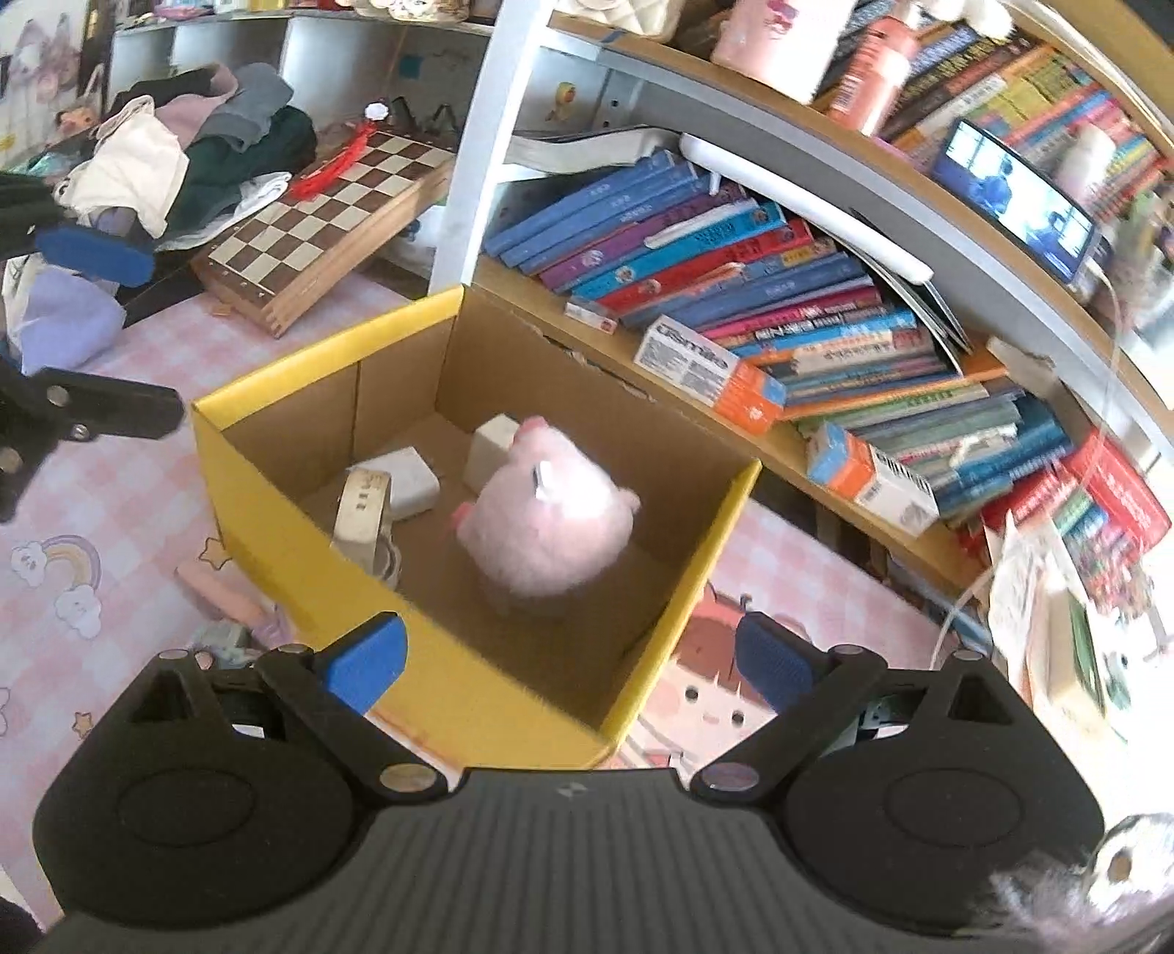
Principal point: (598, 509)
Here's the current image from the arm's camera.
Operator: Taking the camera as the origin, where is the white adapter? Express it as x, y, z in meters along x right, y down, z forward.
Robot: (-0.105, -0.010, 0.347)
Operator: quick one: x, y, z of the pink plush pig from the camera in meters? axes x right, y down, z forward.
Robot: (-0.008, 0.012, 0.247)
